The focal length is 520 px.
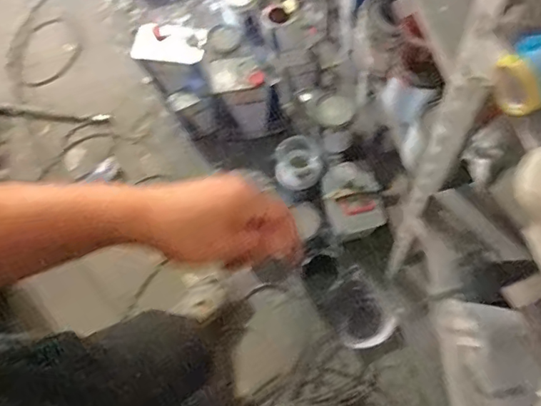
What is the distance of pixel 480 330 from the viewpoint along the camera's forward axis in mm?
698

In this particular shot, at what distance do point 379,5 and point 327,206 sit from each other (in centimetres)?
52.7

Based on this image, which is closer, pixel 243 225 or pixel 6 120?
pixel 243 225

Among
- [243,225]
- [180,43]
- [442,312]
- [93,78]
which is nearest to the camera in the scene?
[243,225]

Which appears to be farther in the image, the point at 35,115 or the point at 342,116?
the point at 35,115

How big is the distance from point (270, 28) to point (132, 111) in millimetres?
488

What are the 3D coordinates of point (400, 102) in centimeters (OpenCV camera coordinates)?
(25.0, -19.4, 96.1)

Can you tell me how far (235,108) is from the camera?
141.3 centimetres

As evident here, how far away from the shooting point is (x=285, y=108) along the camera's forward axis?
1.558 meters

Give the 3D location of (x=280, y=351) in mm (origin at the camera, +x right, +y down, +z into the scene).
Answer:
(34, 377, 1353)

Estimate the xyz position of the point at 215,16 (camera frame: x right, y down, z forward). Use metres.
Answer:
(-0.176, -0.624, 1.749)

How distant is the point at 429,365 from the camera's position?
124.0 centimetres

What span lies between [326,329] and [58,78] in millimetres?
1088

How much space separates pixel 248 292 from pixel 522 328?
866 mm

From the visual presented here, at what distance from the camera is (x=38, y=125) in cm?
166.8

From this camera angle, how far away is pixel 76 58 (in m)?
1.719

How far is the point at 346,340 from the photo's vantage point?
1287 mm

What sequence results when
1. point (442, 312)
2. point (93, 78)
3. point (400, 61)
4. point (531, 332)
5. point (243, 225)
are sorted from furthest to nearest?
point (93, 78)
point (400, 61)
point (442, 312)
point (531, 332)
point (243, 225)

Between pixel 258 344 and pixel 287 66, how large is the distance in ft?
2.547

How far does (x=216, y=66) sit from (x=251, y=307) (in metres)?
0.644

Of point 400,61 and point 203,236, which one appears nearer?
point 203,236

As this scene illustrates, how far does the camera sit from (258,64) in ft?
4.432

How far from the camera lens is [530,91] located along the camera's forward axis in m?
0.326
